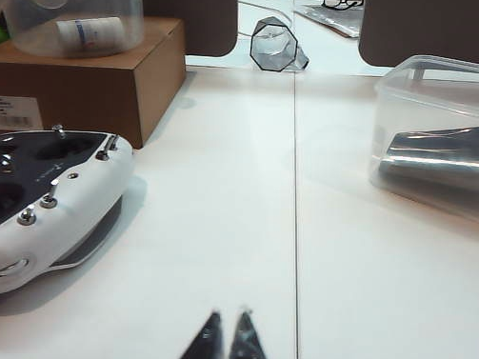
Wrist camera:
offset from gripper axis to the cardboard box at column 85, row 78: 0.189 m left, then 0.067 m down
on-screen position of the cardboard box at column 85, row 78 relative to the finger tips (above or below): above
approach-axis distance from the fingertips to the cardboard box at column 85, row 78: 0.364 m
